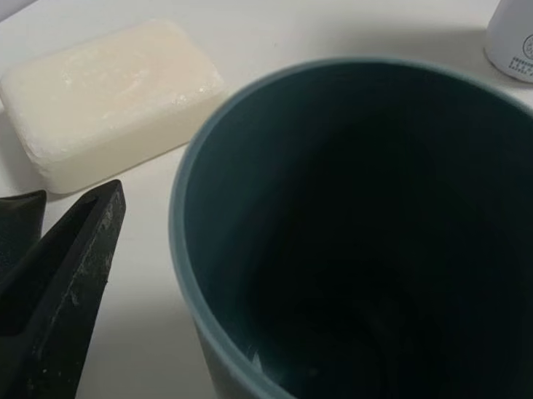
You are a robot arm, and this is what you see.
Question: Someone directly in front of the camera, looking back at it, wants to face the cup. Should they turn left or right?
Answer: left

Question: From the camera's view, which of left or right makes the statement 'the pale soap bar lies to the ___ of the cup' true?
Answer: left

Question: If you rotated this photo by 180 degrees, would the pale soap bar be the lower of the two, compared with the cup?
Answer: yes

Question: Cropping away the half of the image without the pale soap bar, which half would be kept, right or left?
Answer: left

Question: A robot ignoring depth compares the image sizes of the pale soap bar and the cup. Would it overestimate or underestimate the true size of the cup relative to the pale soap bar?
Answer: overestimate

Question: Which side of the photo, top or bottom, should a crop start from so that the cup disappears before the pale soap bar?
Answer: bottom

